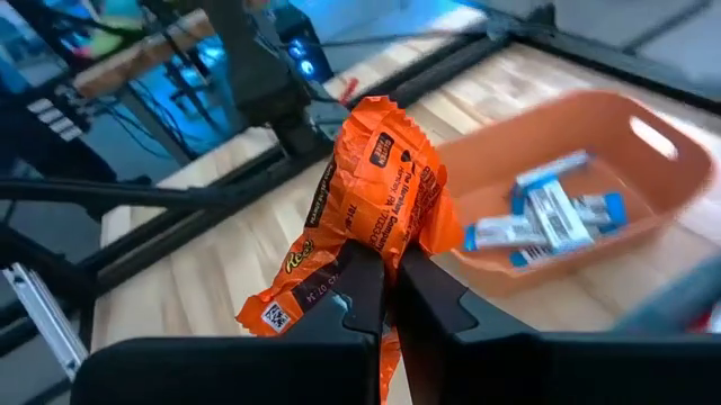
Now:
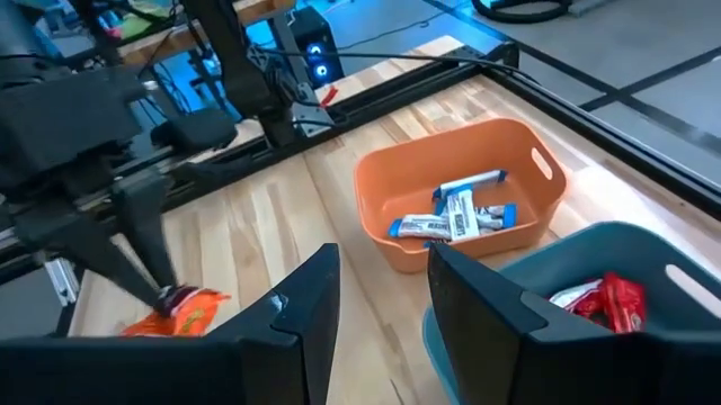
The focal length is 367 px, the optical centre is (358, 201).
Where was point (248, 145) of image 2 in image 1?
[261, 159]
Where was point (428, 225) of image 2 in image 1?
[513, 230]
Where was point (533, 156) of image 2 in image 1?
[636, 132]
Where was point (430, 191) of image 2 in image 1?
[503, 187]
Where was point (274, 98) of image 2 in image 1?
[291, 94]
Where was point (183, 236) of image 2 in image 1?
[202, 277]
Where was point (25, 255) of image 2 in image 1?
[21, 320]
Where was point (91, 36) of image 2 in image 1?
[61, 61]
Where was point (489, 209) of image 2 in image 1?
[585, 202]
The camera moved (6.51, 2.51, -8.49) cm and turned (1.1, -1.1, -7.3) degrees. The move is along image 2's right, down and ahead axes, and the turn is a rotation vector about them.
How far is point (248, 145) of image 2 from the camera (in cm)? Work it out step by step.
In image 1: (261, 159)
Lens distortion: small
With the camera's turn undone = (261, 159) rotated by (-1.1, 1.1, 7.3) degrees = (274, 155)
Shift in x = 274 - 248 = 26 px
Pixels from centre = 274 - 358 = -84 px
Depth = (focal length * move right - pixels from centre * move ahead) / shift = (367 * 6.51 - (-84) * (-8.49)) / 26 = (2389.17 - 713.16) / 26 = 1676.01 / 26 = 64.5 cm
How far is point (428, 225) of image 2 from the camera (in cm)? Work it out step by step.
In image 1: (513, 230)
Lens distortion: small
With the camera's turn undone = (513, 230) rotated by (-1.1, 1.1, 7.3) degrees = (516, 257)
Shift in x = 516 - 428 = 88 px
Pixels from centre = 516 - 358 = 158 px
Depth = (focal length * move right - pixels from centre * move ahead) / shift = (367 * 6.51 - 158 * (-8.49)) / 88 = (2389.17 - (-1341.42)) / 88 = 3730.59 / 88 = 42.4 cm
